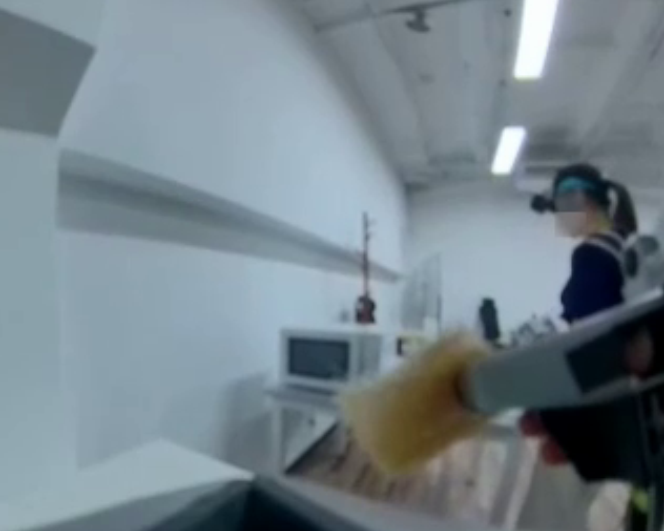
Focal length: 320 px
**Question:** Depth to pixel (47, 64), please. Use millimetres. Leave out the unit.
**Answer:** 378

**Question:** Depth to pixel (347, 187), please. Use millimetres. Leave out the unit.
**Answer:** 2422

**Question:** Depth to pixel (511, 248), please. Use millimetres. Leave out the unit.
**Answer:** 5199

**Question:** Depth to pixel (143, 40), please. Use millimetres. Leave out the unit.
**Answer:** 727

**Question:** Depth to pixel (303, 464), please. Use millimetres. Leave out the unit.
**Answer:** 1760

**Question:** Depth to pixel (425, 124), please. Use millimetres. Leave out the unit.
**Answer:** 4129

